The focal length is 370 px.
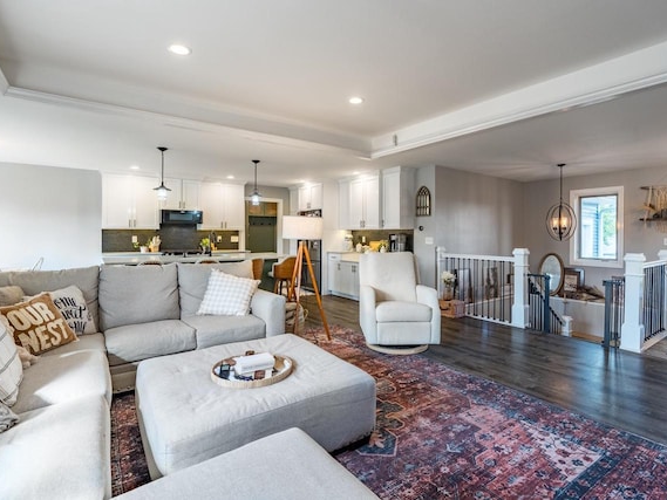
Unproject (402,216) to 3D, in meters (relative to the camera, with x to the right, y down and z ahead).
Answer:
(1.14, -0.56, 6.06)

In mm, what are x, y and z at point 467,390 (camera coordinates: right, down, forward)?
(1055, 1110, 2889)

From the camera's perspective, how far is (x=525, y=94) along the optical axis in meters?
3.42

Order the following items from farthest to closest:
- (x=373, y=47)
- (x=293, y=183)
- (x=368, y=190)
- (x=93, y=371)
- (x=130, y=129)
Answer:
(x=293, y=183)
(x=368, y=190)
(x=130, y=129)
(x=373, y=47)
(x=93, y=371)

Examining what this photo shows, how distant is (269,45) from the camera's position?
8.81ft

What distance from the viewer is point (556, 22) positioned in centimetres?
235

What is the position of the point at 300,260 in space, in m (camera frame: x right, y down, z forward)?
(-0.38, 0.12, 4.29)

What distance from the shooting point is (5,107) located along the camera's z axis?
351 centimetres

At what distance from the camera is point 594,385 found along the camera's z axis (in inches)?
116

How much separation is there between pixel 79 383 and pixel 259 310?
161 cm

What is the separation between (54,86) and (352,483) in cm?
381

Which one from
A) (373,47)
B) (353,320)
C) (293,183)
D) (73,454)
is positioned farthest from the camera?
(293,183)

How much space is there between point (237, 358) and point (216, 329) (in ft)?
3.14

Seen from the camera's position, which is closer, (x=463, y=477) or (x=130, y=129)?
(x=463, y=477)

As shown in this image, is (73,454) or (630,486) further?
(630,486)

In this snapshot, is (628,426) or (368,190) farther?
(368,190)

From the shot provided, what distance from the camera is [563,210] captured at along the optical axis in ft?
23.5

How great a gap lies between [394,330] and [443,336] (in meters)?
0.96

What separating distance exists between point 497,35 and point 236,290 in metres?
2.96

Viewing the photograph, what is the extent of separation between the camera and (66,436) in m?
1.45

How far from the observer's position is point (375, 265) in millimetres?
4274

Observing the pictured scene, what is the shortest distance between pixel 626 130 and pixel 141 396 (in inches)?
203

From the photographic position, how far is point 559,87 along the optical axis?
10.4 ft
